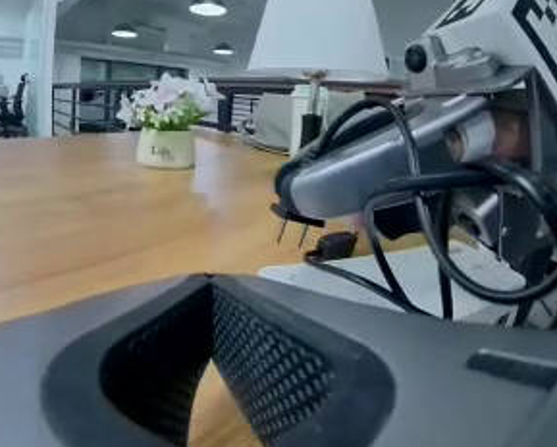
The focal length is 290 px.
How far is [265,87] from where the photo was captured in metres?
1.111

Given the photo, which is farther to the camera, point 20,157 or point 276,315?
point 20,157

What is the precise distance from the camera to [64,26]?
3.475 m

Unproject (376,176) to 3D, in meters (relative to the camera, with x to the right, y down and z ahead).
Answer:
(0.043, -0.019, 0.128)

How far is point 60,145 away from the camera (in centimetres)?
60.0

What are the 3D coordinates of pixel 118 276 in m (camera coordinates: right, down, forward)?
(-0.132, 0.051, 0.231)

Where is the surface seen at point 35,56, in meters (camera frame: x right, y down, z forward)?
(-3.185, -2.029, 2.544)

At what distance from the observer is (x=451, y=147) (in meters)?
0.126

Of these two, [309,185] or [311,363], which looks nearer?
[311,363]

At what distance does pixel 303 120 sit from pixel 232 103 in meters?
0.933

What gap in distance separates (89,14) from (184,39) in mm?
1969

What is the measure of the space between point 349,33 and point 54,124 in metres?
4.431

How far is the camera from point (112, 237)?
28.3cm

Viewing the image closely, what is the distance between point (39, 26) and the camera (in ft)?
7.569

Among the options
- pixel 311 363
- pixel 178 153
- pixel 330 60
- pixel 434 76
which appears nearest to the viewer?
pixel 311 363

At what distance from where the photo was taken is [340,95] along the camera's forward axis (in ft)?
2.405

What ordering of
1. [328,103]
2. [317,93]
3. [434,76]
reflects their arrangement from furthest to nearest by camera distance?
[328,103]
[317,93]
[434,76]

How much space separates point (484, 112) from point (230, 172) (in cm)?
50.1

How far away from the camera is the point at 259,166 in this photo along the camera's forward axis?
656 millimetres

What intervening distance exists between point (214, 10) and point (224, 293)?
423.8 cm

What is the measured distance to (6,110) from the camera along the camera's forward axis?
2980 mm

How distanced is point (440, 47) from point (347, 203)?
0.120m

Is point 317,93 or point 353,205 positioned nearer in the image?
point 353,205
